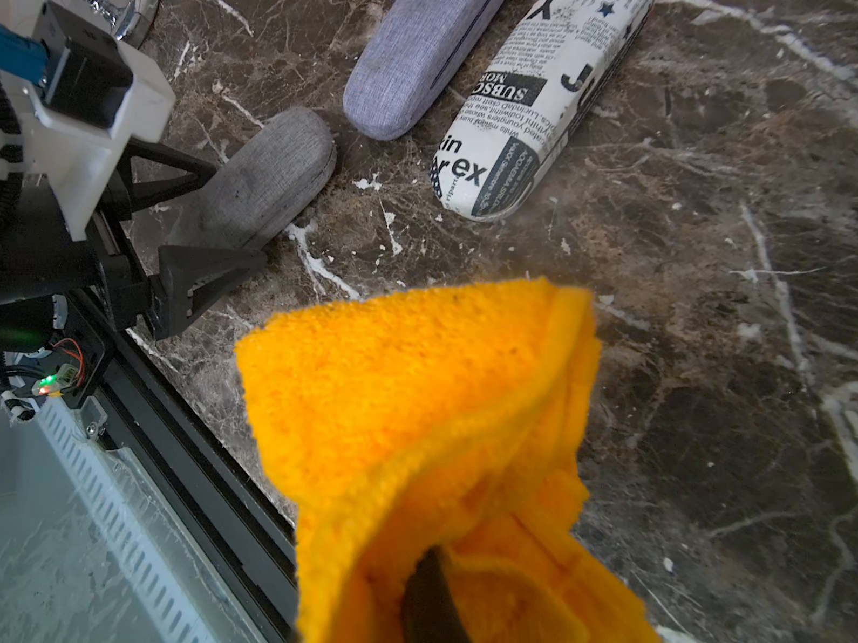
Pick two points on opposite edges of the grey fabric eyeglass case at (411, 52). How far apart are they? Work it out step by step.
Real span: about 6.1 cm
Edges: (377, 29), (450, 78)
Span in the image = sqrt((450 - 377)^2 + (78 - 29)^2) = 88 px
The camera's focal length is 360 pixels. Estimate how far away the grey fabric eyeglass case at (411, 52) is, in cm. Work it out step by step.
Distance from the camera = focal length * real span / span in the image = 360 * 6.1 / 88 = 25.0 cm
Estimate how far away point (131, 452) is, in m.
0.318
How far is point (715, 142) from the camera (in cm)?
19.4
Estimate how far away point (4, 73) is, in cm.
14.8
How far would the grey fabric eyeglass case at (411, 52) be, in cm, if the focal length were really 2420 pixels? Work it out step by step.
Distance from the camera = focal length * real span / span in the image = 2420 * 6.1 / 88 = 167.8 cm
